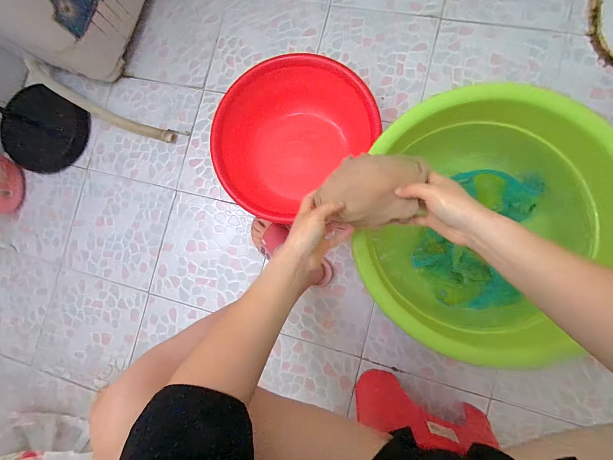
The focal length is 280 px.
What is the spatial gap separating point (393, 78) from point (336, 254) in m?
0.479

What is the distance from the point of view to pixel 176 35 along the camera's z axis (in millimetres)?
789

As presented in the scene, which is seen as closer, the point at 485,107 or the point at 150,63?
the point at 485,107

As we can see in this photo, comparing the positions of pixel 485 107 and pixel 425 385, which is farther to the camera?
pixel 425 385

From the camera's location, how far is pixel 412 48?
0.724 meters

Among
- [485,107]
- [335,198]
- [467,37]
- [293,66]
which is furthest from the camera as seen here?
[467,37]

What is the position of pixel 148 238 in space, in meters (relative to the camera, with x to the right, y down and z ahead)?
(-0.441, 0.023, 0.783)

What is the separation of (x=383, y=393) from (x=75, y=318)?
2.758 feet

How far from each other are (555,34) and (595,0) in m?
0.114

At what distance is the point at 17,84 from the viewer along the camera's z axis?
816 millimetres

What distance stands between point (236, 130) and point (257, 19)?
38.3 centimetres

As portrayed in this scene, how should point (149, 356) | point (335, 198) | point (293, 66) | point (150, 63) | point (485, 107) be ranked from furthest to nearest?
point (150, 63) → point (293, 66) → point (485, 107) → point (335, 198) → point (149, 356)

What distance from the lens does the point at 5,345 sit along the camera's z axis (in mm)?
794

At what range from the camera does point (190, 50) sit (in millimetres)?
791

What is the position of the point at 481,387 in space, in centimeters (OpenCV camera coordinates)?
(40.1, 36.1, 64.4)

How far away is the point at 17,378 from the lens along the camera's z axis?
797mm

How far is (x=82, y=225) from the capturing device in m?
0.803

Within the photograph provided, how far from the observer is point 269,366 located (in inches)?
27.30

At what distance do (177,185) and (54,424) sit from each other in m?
0.708

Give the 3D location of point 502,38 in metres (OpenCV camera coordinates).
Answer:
(0.484, -0.473, 0.693)

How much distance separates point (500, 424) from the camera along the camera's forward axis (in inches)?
24.42

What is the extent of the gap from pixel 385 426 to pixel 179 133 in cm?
86.3
